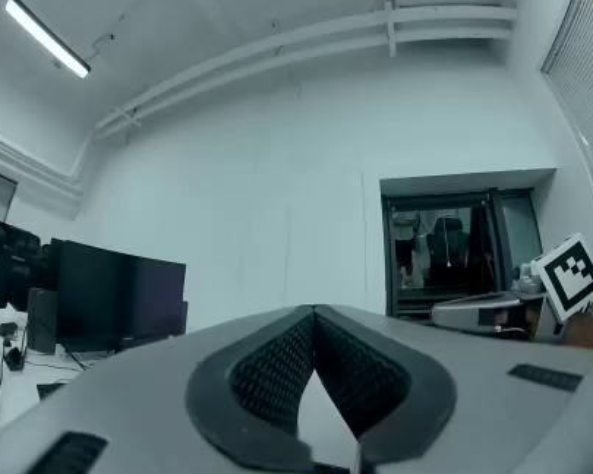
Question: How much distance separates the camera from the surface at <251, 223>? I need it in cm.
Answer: The camera is separated from the surface at <251, 223> by 152.5 cm.

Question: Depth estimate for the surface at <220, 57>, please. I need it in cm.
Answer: Relative to the camera, the surface at <220, 57> sits at a depth of 141.2 cm.

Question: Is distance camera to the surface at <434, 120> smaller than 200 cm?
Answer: yep

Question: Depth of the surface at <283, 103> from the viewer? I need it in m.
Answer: The surface at <283, 103> sits 1.670 m from the camera.

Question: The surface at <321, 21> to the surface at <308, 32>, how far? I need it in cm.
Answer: The distance separating the surface at <321, 21> and the surface at <308, 32> is roughly 61.2 cm.

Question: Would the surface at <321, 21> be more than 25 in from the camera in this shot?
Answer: yep

